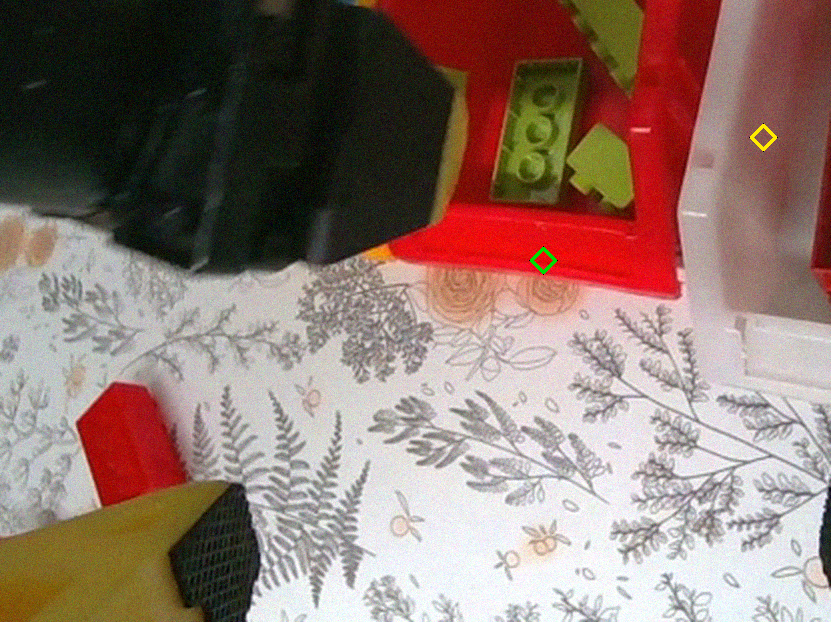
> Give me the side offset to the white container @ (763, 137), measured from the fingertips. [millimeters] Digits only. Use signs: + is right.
72
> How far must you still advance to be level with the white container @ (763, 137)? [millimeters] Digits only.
158
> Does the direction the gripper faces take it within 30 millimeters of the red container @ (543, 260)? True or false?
False.
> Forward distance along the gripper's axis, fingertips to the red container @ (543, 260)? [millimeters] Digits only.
178
